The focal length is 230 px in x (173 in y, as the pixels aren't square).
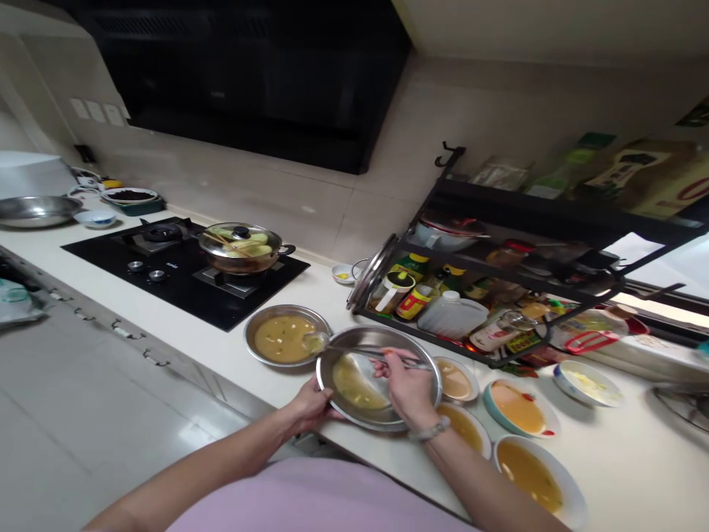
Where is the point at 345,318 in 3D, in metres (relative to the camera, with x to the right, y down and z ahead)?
(-0.035, 0.217, 0.711)

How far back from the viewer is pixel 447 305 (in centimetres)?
64.3

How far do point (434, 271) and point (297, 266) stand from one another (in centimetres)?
47.8

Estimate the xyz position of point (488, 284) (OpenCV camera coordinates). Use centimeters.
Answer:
(34.4, 6.6, 67.7)

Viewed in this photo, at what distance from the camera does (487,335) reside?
2.136 feet

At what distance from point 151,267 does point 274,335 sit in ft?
1.794

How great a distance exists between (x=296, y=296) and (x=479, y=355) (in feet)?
1.841

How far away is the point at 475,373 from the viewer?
2.164 feet

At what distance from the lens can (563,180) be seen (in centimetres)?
51.5

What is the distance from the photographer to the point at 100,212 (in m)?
0.779

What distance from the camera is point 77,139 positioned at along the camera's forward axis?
2.758 ft

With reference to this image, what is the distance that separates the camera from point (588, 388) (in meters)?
0.685

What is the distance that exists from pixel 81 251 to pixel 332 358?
100.7 centimetres

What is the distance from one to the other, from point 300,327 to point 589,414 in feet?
2.485

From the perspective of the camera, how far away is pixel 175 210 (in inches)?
40.24

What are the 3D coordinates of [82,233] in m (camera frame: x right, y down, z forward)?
(-1.039, -0.166, 0.690)

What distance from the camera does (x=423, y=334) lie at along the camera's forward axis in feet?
2.351

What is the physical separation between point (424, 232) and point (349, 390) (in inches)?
19.63
